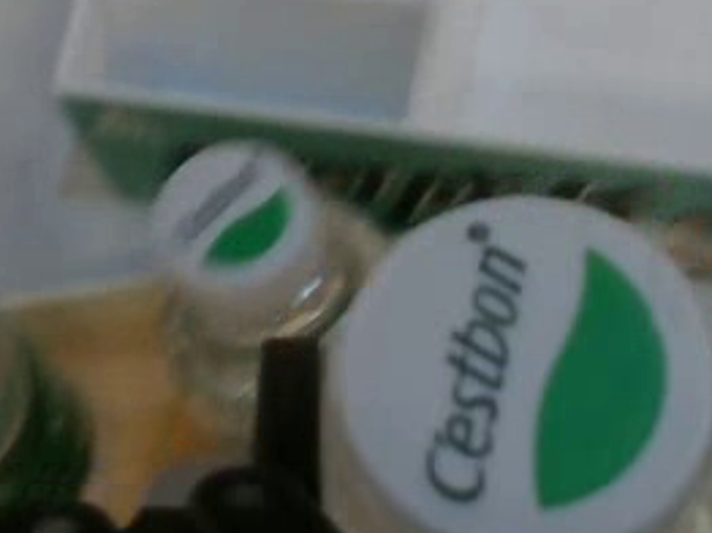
the white cap near (528, 379) depth from viewpoint	6.1in
the white cap near (528, 379) width, estimated	1.4in
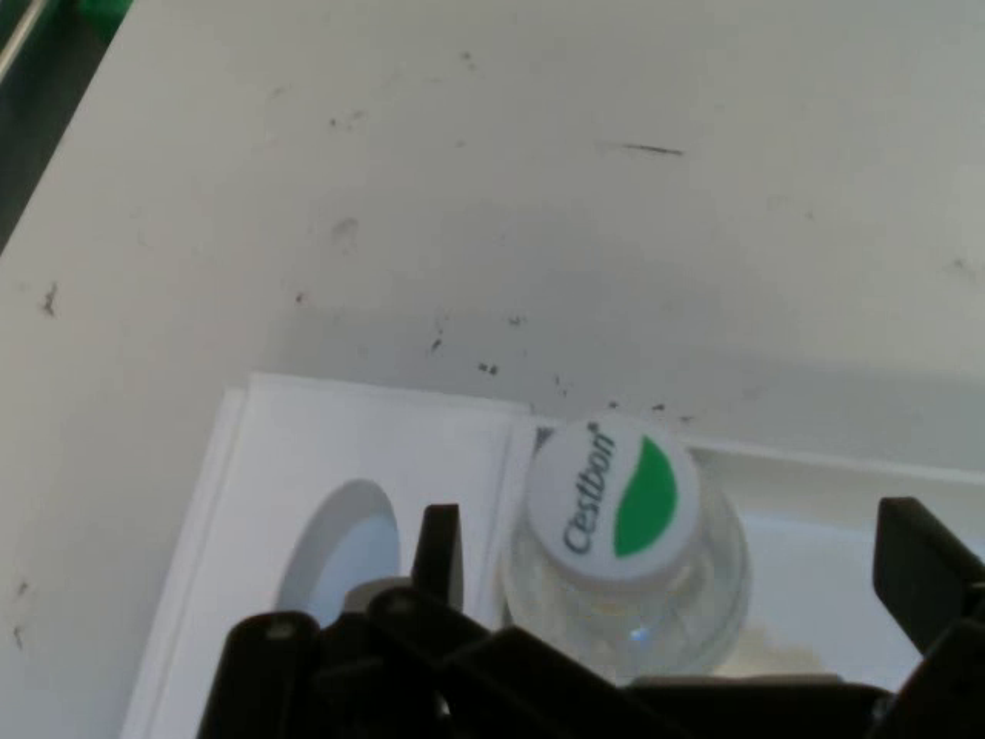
the white cap depth from viewpoint	6.5in
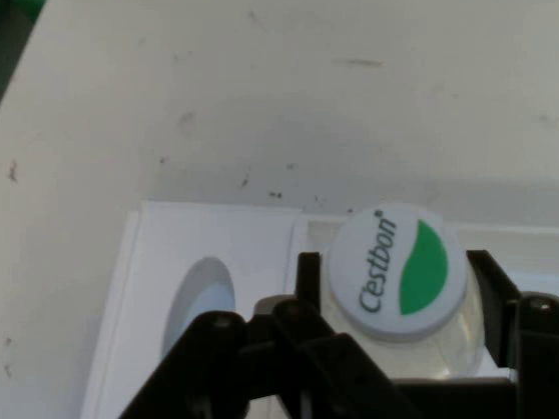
the white cap depth from viewpoint	6.1in
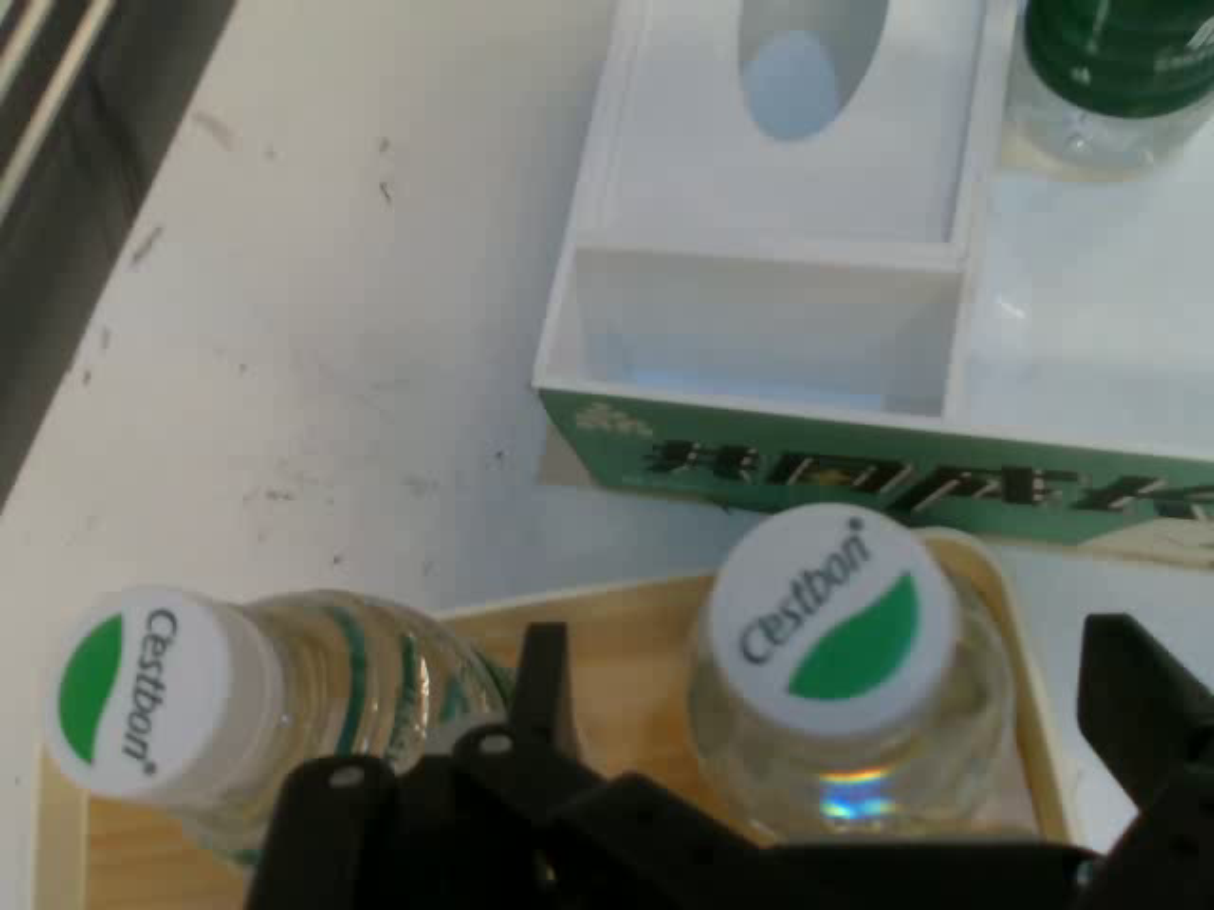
the white cap near (165, 681) depth from viewpoint	6.7in
